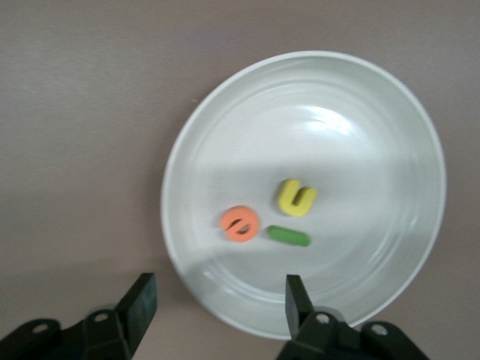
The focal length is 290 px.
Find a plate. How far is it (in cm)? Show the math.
Position in the image: (322, 119)
Edges: (161, 220), (444, 165)
Size in pixels = √((444 − 161)² + (220 − 165)²) = 288 px
Real size ≈ 19.7 cm
Depth = focal length × real size ÷ size in pixels = 290 × 19.7 ÷ 288 = 19.8 cm
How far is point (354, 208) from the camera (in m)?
0.222
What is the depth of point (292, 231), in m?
0.216
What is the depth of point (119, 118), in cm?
19.3
